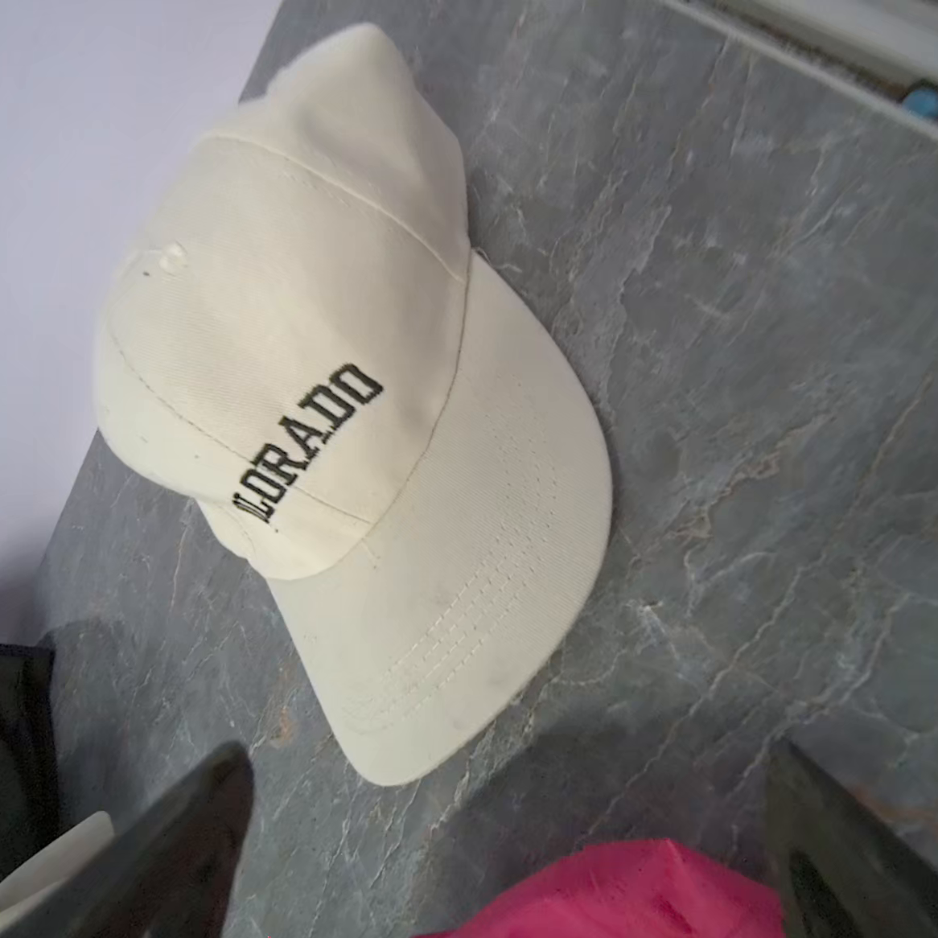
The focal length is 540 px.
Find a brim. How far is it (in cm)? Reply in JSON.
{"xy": [429, 625], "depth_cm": 19.7}
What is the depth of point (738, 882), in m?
0.119
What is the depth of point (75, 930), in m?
0.059
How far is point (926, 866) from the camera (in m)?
0.067
